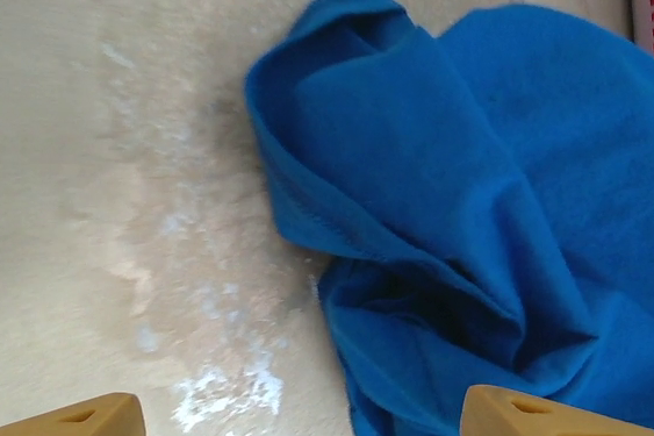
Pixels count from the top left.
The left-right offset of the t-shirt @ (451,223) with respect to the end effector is 4.4 cm to the right.
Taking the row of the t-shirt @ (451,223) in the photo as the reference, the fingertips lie below it.
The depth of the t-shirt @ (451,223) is 13.0 cm.
